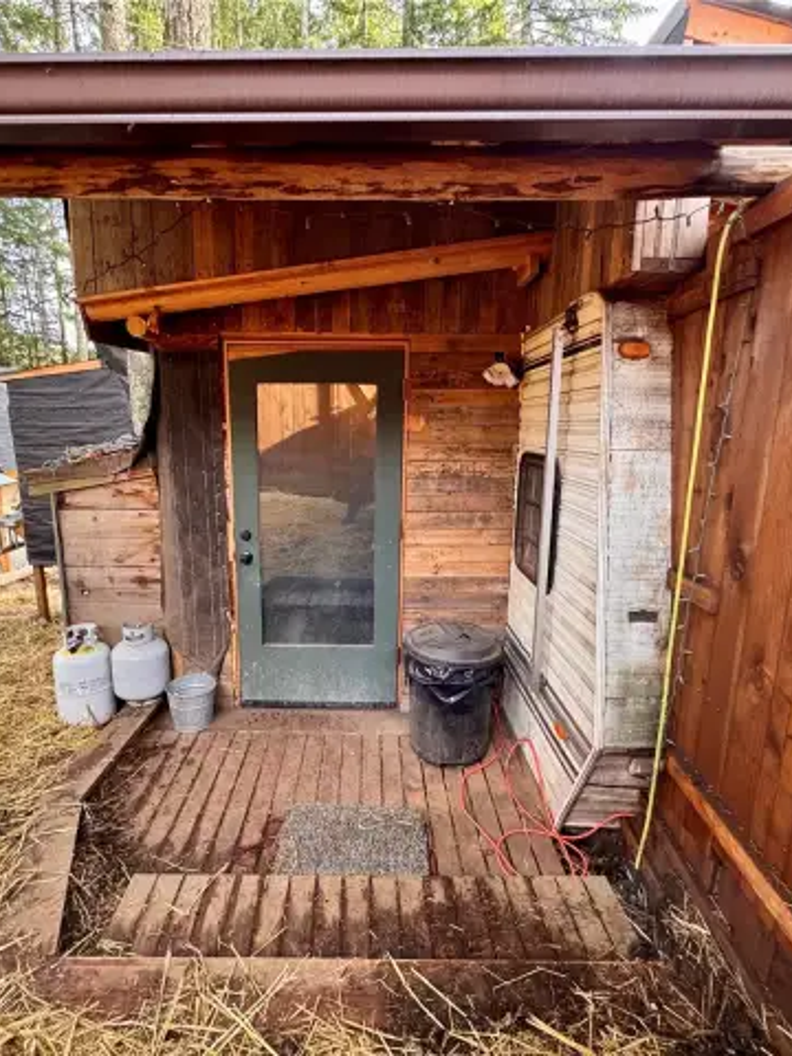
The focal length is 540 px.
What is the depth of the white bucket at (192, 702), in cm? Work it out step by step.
Endpoints: (192, 672), (192, 733)
Real size ≈ 36.9 cm
Apparent size = 733 − 672 = 61 px
Distance from the camera = focal length × real size / apparent size = 540 × 36.9 / 61 = 326.7 cm
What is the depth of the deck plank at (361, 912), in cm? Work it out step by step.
Endpoints: (356, 876), (360, 957)
Real size ≈ 28.3 cm
Apparent size = √((360 − 356)² + (957 − 876)²) = 81 px
Distance from the camera = focal length × real size / apparent size = 540 × 28.3 / 81 = 188.7 cm
